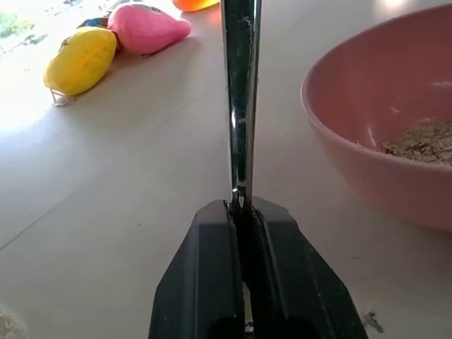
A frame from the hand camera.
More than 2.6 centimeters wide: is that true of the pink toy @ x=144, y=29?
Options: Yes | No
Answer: Yes
